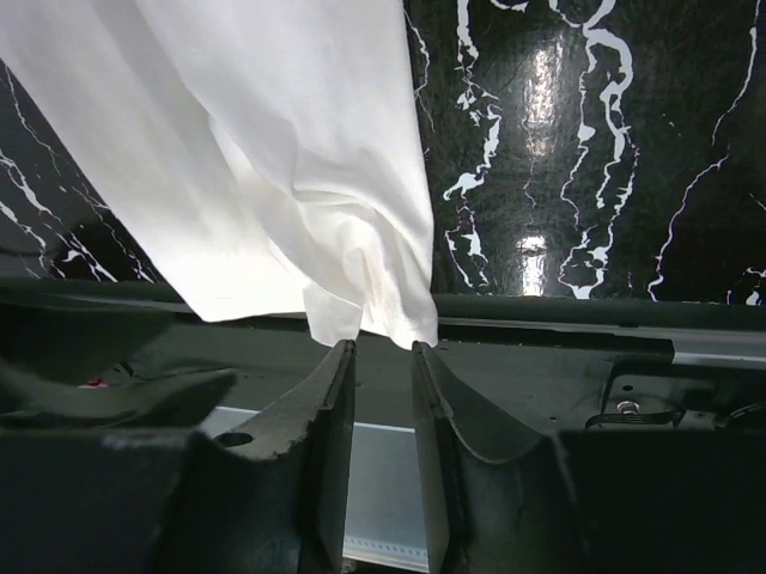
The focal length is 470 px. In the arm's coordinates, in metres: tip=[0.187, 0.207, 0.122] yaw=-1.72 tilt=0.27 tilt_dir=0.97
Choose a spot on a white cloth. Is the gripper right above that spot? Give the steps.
White cloth: at (243, 130)
Spot straight below the gripper: (440, 173)
Error right in the image ≈ -0.090 m
Error up in the image ≈ 0.023 m
Image right, in the arm's axes = (cos(yaw), sin(yaw)) = (cos(-1.72), sin(-1.72)) = (-0.149, -0.989)
Image up, in the arm's axes = (-sin(yaw), cos(yaw)) = (0.989, -0.149)
Move = error right × image right + error up × image up = -0.090 × (-0.149, -0.989) + 0.023 × (0.989, -0.149) = (0.036, 0.086) m
New position = tip + move = (0.187, 0.207) + (0.036, 0.086) = (0.223, 0.293) m
Distance to move = √(0.036² + 0.086²) = 0.093 m
Lined up (within 0.02 m)? 0.093 ≥ 0.02, so no
